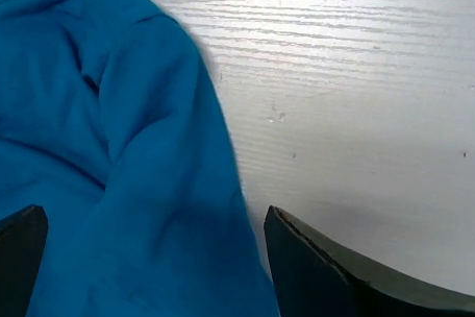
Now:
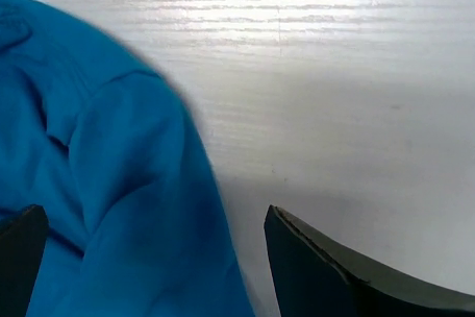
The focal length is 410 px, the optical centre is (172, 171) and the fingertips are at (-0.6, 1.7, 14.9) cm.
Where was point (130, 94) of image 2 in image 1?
[153, 34]
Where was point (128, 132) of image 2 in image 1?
[150, 68]
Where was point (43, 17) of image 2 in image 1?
out of view
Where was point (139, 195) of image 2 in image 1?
[156, 128]
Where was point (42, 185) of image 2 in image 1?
[74, 121]
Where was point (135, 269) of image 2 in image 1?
[150, 196]
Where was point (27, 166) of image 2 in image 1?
[63, 104]
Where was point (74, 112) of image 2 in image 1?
[106, 50]
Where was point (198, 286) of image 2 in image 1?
[205, 211]
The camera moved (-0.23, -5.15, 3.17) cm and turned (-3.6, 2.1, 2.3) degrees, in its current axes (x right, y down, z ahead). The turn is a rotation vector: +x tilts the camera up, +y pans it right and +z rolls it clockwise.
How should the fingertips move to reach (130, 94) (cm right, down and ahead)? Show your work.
Match in image 1: (153, 34)
Lens distortion: small
With the camera's turn undone = (153, 34) rotated by (3.6, -2.1, -2.3) degrees = (131, 6)
Shift in y = 6 - 94 = -88 px
Pixels from centre = 6 - 171 = -165 px
Depth = (focal length * move down - pixels from centre * move ahead) / shift = (410 * (-5.15) - (-165) * 3.17) / (-88) = (-2111.5 - (-523.05)) / (-88) = -1588.45 / (-88) = 18.1 cm
Right of the camera = (x - centre x) * depth / focal length = (130 - 172) * 18.1 / 410 = -1.9 cm
Down from the camera = (y - centre y) * depth / focal length = (94 - 171) * 18.1 / 410 = -3.4 cm
From the fingertips = (right, down, depth) - fingertips = (-1.9, -3.4, 18.1) - (-0.6, 1.7, 14.9) = (-1.3, -5.1, 3.2) cm
Is that point where the fingertips would close? no
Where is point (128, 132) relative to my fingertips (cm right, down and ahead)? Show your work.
Match in image 1: (150, 68)
Lens distortion: small
With the camera's turn undone = (150, 68) rotated by (3.6, -2.1, -2.3) degrees = (130, 41)
Shift in y = 41 - 132 = -91 px
Pixels from centre = 41 - 171 = -130 px
Depth = (focal length * move down - pixels from centre * move ahead) / shift = (410 * (-5.15) - (-130) * 3.17) / (-91) = (-2111.5 - (-412.1)) / (-91) = -1699.4 / (-91) = 18.7 cm
Right of the camera = (x - centre x) * depth / focal length = (128 - 172) * 18.7 / 410 = -2.0 cm
Down from the camera = (y - centre y) * depth / focal length = (132 - 171) * 18.7 / 410 = -1.8 cm
From the fingertips = (right, down, depth) - fingertips = (-2.0, -1.8, 18.7) - (-0.6, 1.7, 14.9) = (-1.4, -3.5, 3.8) cm
Is that point where the fingertips would close? no
